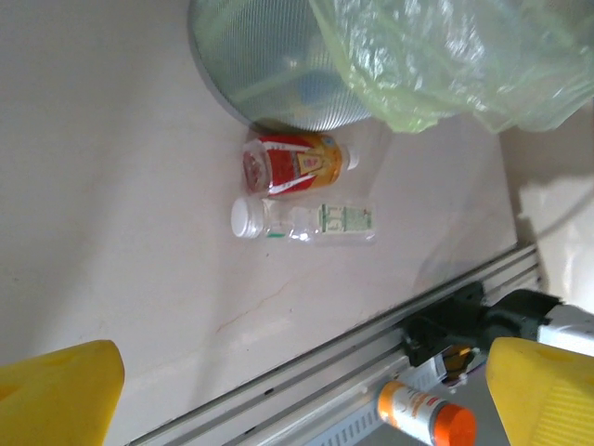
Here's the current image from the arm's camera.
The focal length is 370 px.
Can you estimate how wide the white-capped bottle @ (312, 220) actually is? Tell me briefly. Width-wise, the white-capped bottle @ (312, 220) comes in at 44 millimeters.
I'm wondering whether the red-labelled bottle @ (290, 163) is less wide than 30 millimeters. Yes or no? No.
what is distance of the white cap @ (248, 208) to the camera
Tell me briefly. Looking through the camera, the white cap @ (248, 208) is about 343 millimeters away.
